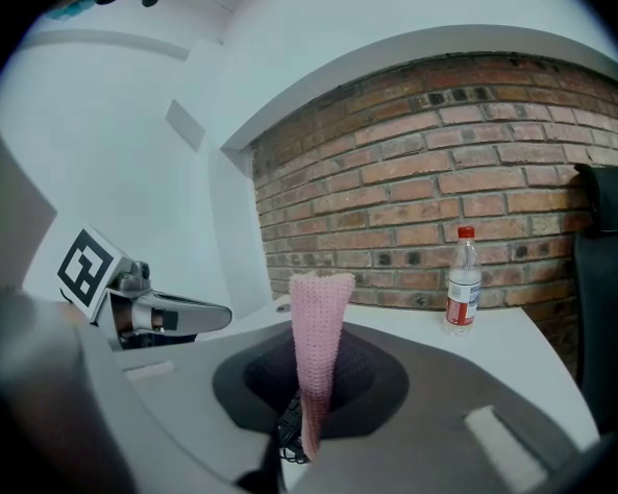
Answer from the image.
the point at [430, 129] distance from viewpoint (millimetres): 273
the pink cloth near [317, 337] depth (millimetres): 70
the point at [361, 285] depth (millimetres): 458
